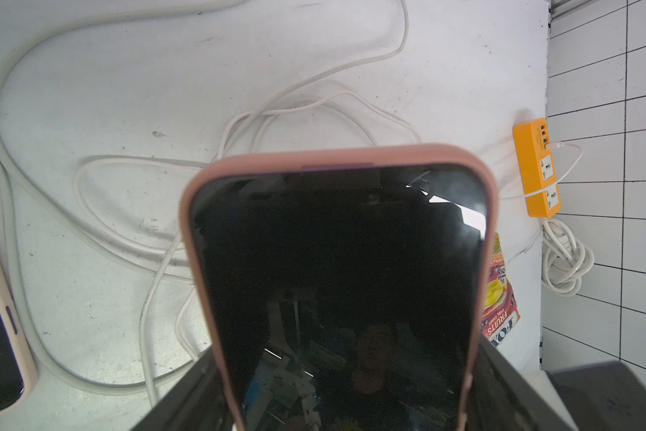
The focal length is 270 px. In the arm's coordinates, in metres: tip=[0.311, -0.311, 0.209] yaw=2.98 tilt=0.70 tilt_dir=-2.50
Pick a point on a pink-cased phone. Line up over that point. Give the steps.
Pink-cased phone: pixel (421, 154)
Spot straight below the gripper: (232, 246)
Offset right in the picture ≈ -0.001 m
Offset up in the picture ≈ 0.056 m
Picture right, in the arm's axes = (cos(yaw), sin(yaw)) = (cos(2.98), sin(2.98)) = (-0.987, 0.161)
Picture up, in the arm's axes = (-sin(yaw), cos(yaw)) = (-0.161, -0.987)
Move = offset right * picture right + offset up * picture up = -0.001 * (-0.987, 0.161) + 0.056 * (-0.161, -0.987) = (-0.008, -0.055) m
Target = tip + move = (0.311, -0.311) + (-0.008, -0.055) = (0.303, -0.366) m
Length of the move = sqrt((-0.008)^2 + (-0.055)^2) = 0.056 m
Lined up before moving (within 0.02 m)? 0.056 >= 0.02, so no
